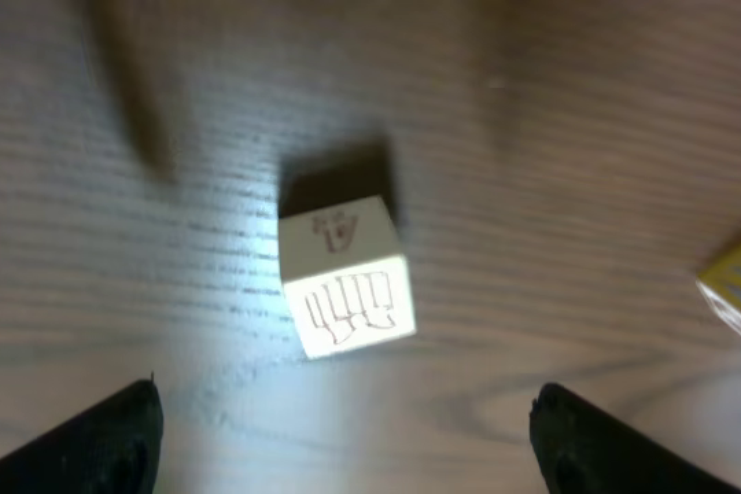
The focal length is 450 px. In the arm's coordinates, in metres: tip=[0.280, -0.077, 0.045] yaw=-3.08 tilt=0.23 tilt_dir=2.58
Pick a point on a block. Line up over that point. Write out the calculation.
Block: pixel (342, 260)
Where the gripper would land: (325, 318)
Gap right in the picture: about 0.005 m
Gap up in the picture: about 0.017 m
Picture right, in the arm's axes = (cos(yaw), sin(yaw)) = (cos(-3.08), sin(-3.08)) = (-0.998, -0.062)
Picture up, in the arm's axes = (-sin(yaw), cos(yaw)) = (0.062, -0.998)
Move = gap right * picture right + gap up * picture up = 0.005 * (-0.998, -0.062) + 0.017 * (0.062, -0.998) = (-0.004, -0.017) m
New position = tip + move = (0.280, -0.077) + (-0.004, -0.017) = (0.276, -0.094) m
Length of the move = sqrt((-0.004)^2 + (-0.017)^2) = 0.017 m
Lined up before the move (within 0.02 m)? 0.017 < 0.02, so yes
